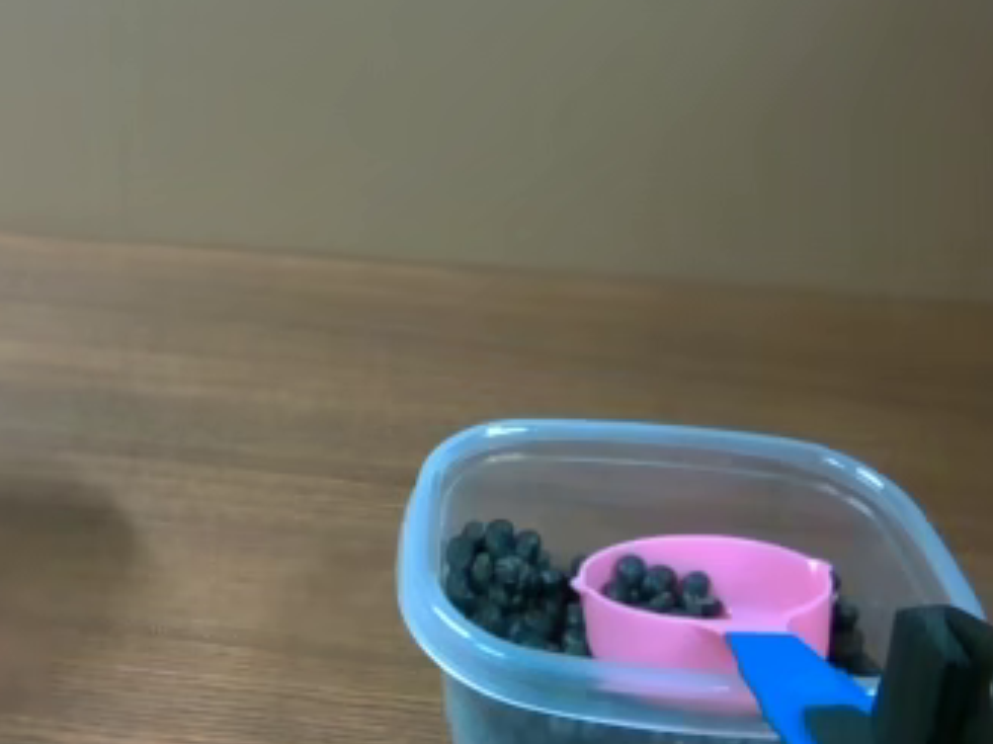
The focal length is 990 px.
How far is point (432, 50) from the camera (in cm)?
58.2
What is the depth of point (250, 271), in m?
0.610
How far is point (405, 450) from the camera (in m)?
0.451
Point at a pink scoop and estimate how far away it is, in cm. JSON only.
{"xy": [766, 581], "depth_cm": 31.8}
